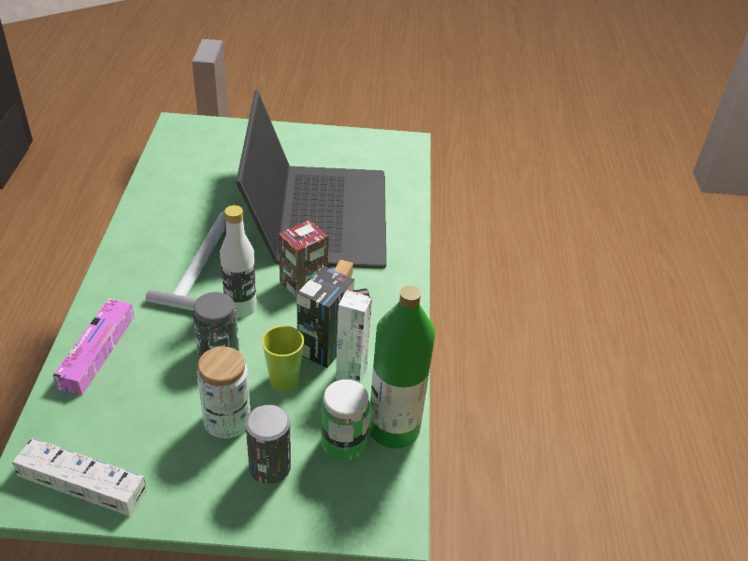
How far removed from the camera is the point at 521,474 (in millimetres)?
2269

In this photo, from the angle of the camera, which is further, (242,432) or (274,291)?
(274,291)

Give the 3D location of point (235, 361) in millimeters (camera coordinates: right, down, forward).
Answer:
(-215, 125, 1261)

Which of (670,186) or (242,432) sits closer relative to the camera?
(242,432)

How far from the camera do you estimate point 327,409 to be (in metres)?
1.25

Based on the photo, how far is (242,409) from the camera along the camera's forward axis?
4.259ft

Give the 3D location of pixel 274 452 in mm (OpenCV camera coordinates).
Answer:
(-148, 255, 1214)

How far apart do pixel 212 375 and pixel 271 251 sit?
1.429 ft

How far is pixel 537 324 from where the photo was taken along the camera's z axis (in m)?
2.70

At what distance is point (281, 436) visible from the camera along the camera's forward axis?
119.9 centimetres

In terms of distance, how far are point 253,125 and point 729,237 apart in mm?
2164

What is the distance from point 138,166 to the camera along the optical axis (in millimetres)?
1866

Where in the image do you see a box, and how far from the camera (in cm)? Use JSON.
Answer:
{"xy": [80, 476], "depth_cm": 122.0}

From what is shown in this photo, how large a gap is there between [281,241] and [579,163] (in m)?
2.20

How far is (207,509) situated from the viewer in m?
1.24

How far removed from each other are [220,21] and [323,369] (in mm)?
3199

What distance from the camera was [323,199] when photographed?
5.887ft

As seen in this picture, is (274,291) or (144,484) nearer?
(144,484)
